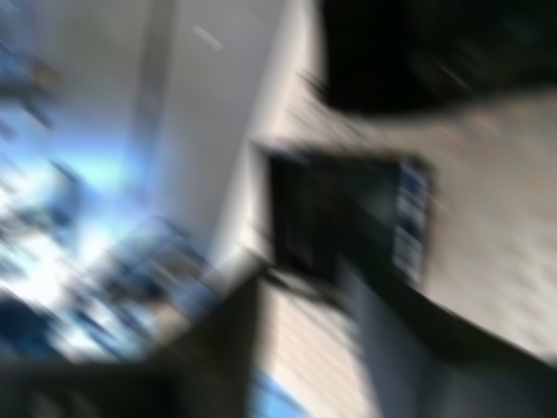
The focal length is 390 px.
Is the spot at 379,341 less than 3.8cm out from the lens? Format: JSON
{"answer": false}
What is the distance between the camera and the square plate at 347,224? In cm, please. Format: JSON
{"answer_cm": 15.3}
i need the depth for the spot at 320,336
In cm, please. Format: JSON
{"answer_cm": 19.7}
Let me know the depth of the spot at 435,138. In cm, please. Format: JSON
{"answer_cm": 13.6}
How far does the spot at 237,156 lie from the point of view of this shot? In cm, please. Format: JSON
{"answer_cm": 160.2}
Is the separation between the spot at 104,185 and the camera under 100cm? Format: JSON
{"answer": false}
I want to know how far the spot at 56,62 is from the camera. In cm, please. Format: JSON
{"answer_cm": 225.2}
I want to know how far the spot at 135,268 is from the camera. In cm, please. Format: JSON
{"answer_cm": 177.2}
